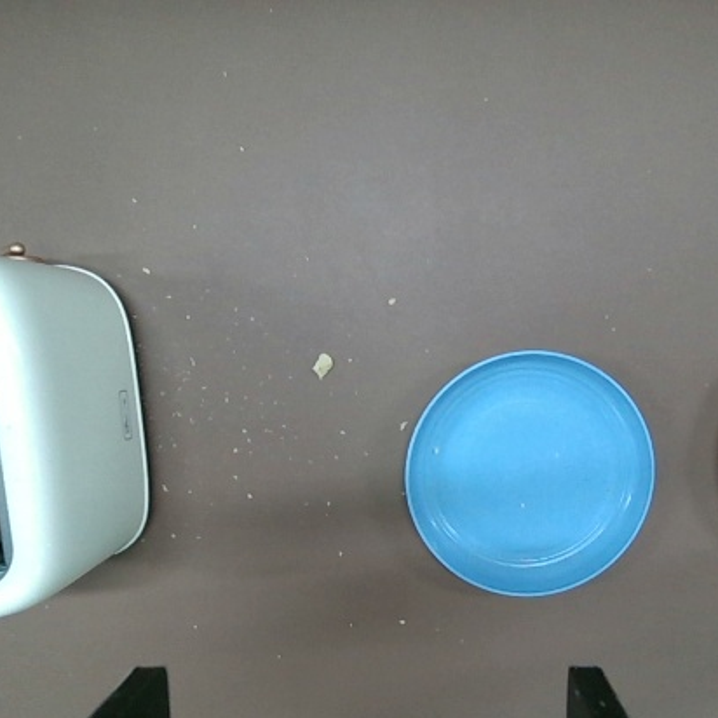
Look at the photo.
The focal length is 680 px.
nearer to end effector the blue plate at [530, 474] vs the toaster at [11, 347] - the toaster
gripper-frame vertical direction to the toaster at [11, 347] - up
